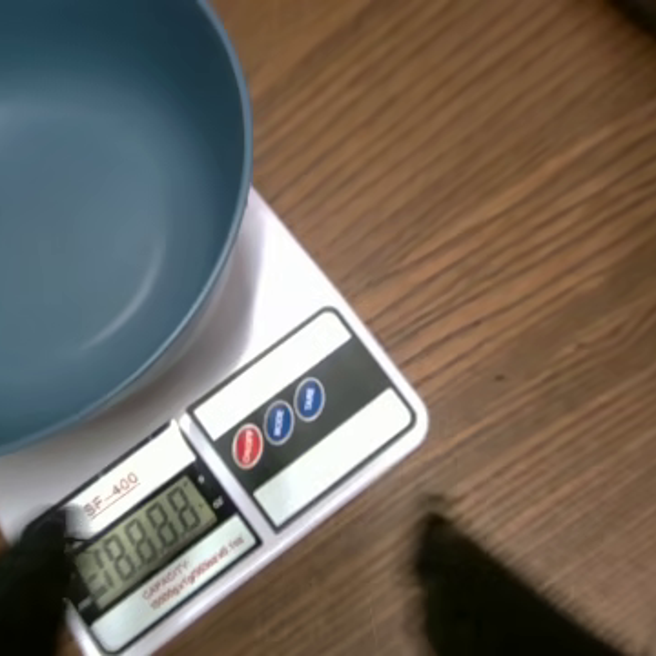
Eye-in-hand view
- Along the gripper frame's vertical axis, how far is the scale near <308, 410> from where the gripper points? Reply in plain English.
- The up/down offset of the scale near <308, 410> from the tool axis, in gripper coordinates, is 5.1 centimeters down.
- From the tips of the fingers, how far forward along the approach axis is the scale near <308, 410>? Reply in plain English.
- Measured along the approach axis, the fingertips are short of the scale near <308, 410> by 11.3 centimeters.
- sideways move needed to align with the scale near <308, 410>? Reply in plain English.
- The left-right offset of the scale near <308, 410> with respect to the end effector is 2.0 centimeters right.
